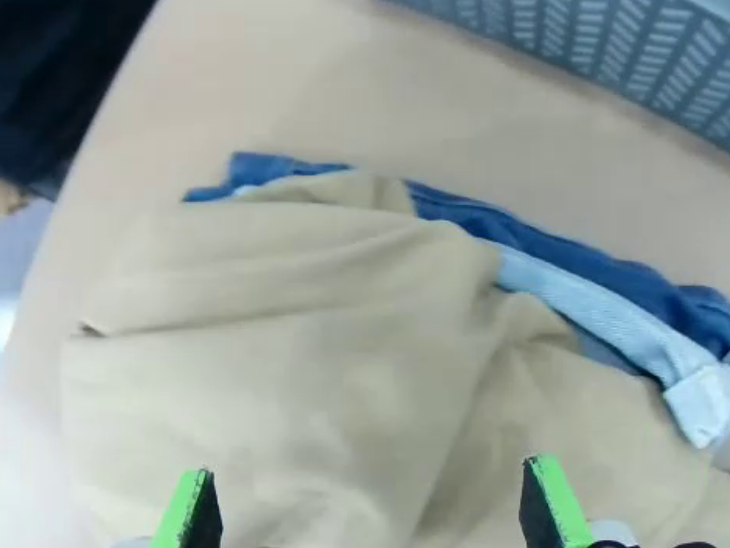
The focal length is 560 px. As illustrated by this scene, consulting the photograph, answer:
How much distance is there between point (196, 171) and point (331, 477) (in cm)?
23.8

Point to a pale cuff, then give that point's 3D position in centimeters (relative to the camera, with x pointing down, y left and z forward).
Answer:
(693, 398), at (4.6, -12.5, 18.6)

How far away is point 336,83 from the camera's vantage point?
0.326 metres

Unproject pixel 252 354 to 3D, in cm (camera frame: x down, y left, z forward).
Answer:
(2.6, 3.6, 17.9)

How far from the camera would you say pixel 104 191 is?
1.183 ft

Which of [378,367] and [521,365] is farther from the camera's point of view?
[521,365]

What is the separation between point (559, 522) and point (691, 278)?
228mm

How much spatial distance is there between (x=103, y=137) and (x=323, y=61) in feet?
0.552

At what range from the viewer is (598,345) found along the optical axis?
211 millimetres

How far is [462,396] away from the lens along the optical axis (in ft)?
0.583

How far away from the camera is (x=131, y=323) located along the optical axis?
7.80 inches

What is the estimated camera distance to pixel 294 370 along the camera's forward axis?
0.176 meters

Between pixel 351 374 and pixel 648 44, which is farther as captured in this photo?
pixel 648 44

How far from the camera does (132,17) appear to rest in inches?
16.73

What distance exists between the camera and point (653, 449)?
18.9 centimetres

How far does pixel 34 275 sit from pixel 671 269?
42.4 cm

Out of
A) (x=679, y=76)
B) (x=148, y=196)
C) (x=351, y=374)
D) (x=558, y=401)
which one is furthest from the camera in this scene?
(x=148, y=196)

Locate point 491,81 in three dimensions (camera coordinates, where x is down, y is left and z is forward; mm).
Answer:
(-110, -73, 305)
